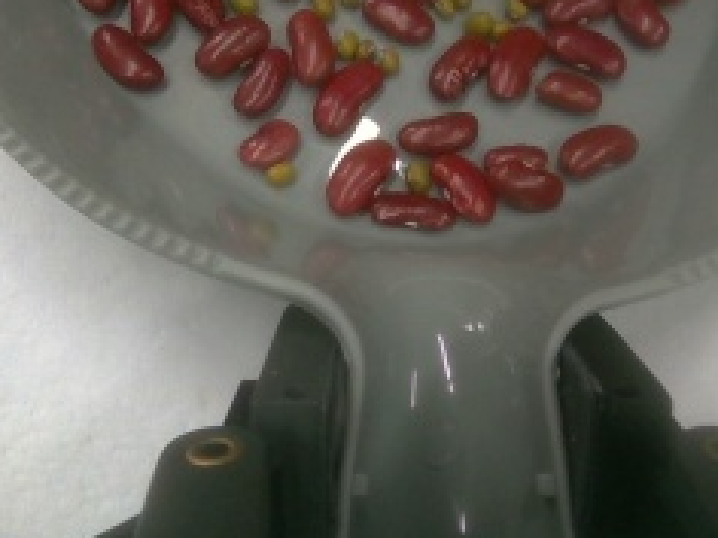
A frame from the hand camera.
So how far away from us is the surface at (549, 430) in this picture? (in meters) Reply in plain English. From the viewpoint of this photo, the surface at (549, 430) is 0.077 meters away.
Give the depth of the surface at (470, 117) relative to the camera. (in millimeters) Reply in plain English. The depth of the surface at (470, 117) is 105 millimeters.
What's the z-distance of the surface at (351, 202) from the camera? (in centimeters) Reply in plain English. The z-distance from the camera to the surface at (351, 202) is 9.9 centimeters.
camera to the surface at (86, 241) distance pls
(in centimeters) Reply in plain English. The surface at (86, 241) is at a depth of 11.8 centimeters.
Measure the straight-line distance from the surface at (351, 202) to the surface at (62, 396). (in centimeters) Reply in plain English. Straight-line distance, the surface at (351, 202) to the surface at (62, 396): 5.9 centimeters.
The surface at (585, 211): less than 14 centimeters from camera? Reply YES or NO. YES
